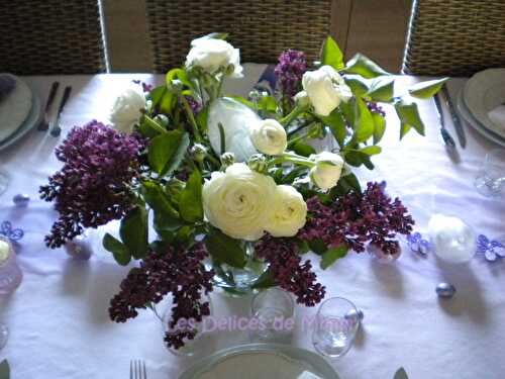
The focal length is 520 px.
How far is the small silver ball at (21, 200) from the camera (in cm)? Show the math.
Edges: (12, 200), (30, 200)
Actual size across the line of sight ≈ 3.1 cm
Apparent size = 30 − 12 = 18 px
Depth = focal length × actual size / apparent size = 520 × 3.1 / 18 = 89.6 cm
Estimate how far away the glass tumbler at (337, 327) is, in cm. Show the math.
Edges: (346, 298), (324, 355)
Actual size across the line of sight ≈ 9.0 cm
Apparent size = √((346 − 324)² + (355 − 298)²) = 61 px
Depth = focal length × actual size / apparent size = 520 × 9.0 / 61 = 76.7 cm
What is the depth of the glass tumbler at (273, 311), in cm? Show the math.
Edges: (275, 286), (275, 342)
Actual size across the line of sight ≈ 8.2 cm
Apparent size = 342 − 286 = 56 px
Depth = focal length × actual size / apparent size = 520 × 8.2 / 56 = 76.1 cm
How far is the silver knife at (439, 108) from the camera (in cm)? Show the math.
Edges: (434, 94), (452, 149)
Actual size across the line of sight ≈ 11.9 cm
Apparent size = √((452 − 434)² + (149 − 94)²) = 58 px
Depth = focal length × actual size / apparent size = 520 × 11.9 / 58 = 106.7 cm
